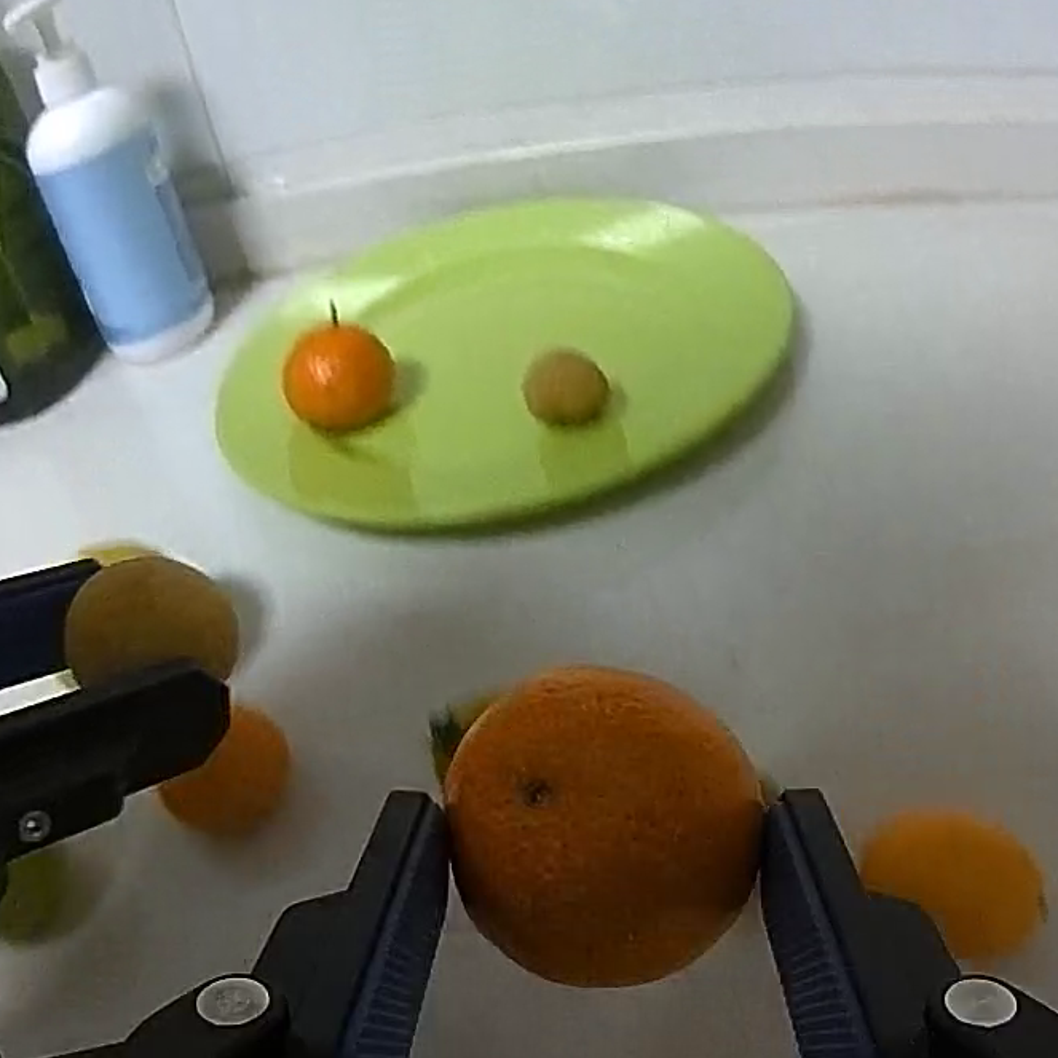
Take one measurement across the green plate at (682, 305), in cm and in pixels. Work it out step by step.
Actual size ≈ 21.6 cm
Edges: (223, 453), (782, 276)
Size in the image = √((782 − 223)² + (453 − 276)²) = 586 px
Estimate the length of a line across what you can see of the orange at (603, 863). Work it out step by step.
Actual size ≈ 3.9 cm
Edges: (603, 669), (603, 985)
Size in the image = 985 − 669 = 316 px
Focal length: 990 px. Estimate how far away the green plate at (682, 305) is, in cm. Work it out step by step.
Distance = focal length × actual size ÷ size in the image = 990 × 21.6 ÷ 586 = 36.5 cm
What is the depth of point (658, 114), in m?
0.43
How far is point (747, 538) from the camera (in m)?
0.29
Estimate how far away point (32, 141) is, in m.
0.36
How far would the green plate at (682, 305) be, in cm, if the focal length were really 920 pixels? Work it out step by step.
Distance = focal length × actual size ÷ size in the image = 920 × 21.6 ÷ 586 = 33.9 cm
